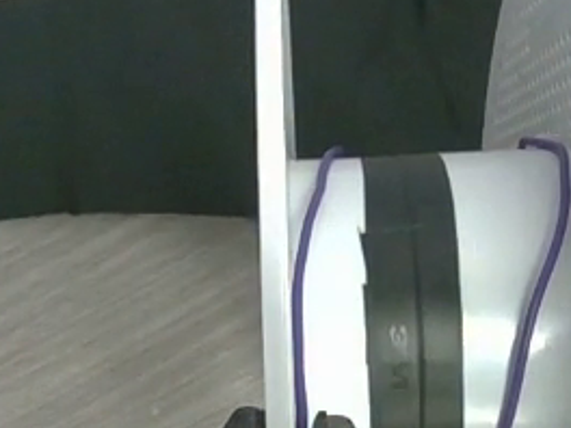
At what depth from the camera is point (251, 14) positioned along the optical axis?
0.477 metres

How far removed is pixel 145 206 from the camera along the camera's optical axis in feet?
1.472

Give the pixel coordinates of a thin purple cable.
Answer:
[533, 312]

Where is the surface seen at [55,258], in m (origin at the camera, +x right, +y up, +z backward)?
(-0.111, -0.022, -0.455)

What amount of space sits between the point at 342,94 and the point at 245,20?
61mm

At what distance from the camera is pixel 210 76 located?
468 mm

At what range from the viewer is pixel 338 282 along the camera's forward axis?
6.99 inches

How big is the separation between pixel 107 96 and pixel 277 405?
37.0 cm

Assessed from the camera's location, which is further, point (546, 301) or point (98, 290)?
point (98, 290)

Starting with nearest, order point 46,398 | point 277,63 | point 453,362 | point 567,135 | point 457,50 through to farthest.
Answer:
1. point 277,63
2. point 453,362
3. point 567,135
4. point 46,398
5. point 457,50

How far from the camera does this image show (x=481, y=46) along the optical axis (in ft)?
1.546

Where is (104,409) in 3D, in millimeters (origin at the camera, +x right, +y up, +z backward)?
(-86, -94, -442)

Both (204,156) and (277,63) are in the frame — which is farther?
(204,156)

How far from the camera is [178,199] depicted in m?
0.449

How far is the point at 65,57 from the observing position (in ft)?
1.540

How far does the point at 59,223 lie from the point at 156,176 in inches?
2.10

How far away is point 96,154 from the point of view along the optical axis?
457mm

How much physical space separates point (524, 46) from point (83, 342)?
29.0 cm

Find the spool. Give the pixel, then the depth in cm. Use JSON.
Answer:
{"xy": [267, 178], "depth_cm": 12.2}
